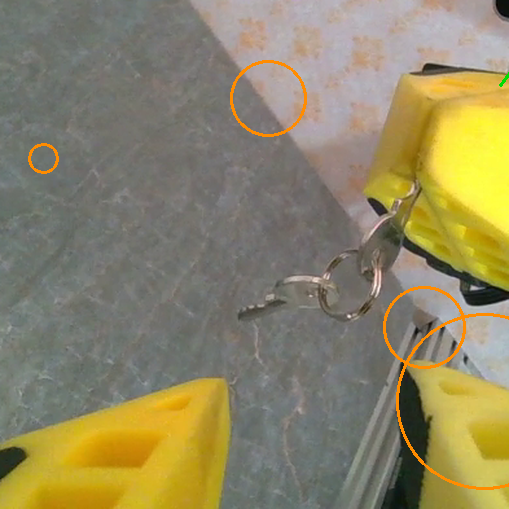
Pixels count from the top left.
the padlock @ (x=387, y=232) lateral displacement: right 1.5 cm
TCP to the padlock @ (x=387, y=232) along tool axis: 2.0 cm
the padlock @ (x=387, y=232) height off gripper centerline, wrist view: up 2.1 cm
